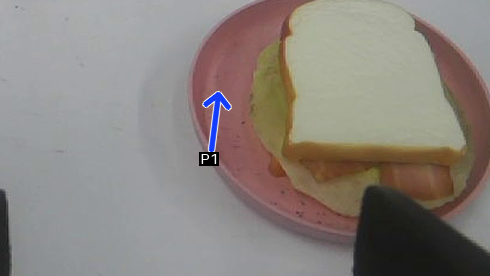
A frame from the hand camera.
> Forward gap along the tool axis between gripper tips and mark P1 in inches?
11.7 inches
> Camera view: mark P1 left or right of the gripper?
right
